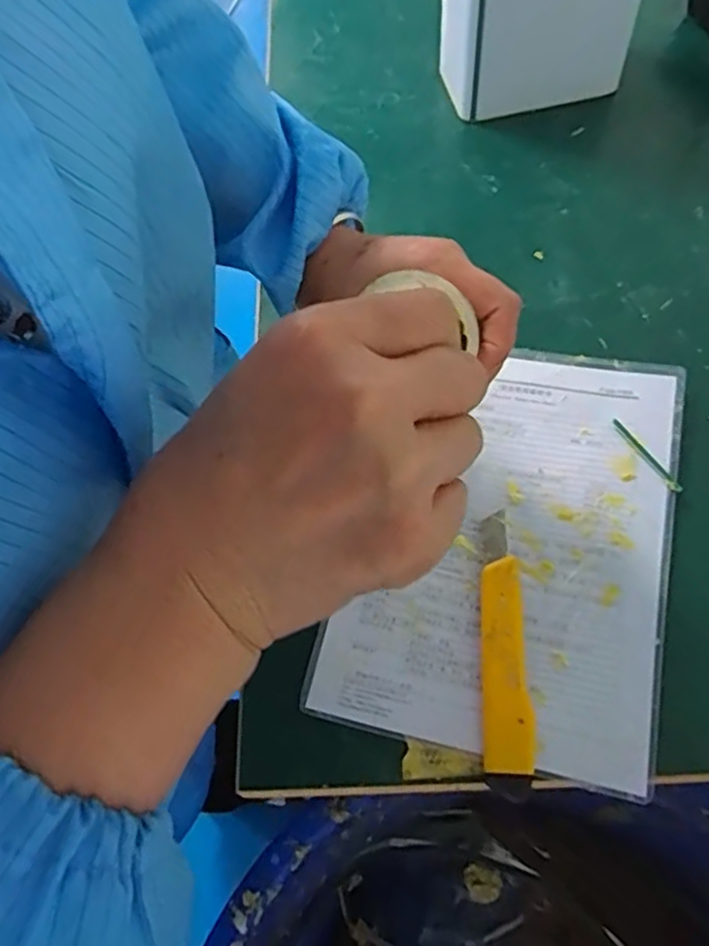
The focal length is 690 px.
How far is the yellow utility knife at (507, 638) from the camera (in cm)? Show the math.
Edge pixels: (502, 512), (511, 796)
True size across the view: about 18.5 cm
Apparent size = sqrt((511 - 502)^2 + (796 - 512)^2) = 284 px
Depth = focal length * true size / apparent size = 690 * 18.5 / 284 = 44.9 cm
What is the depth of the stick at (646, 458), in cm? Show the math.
Edge pixels: (613, 418), (679, 493)
True size across the view: about 7.2 cm
Apparent size = sqrt((679 - 613)^2 + (493 - 418)^2) = 100 px
Depth = focal length * true size / apparent size = 690 * 7.2 / 100 = 49.7 cm
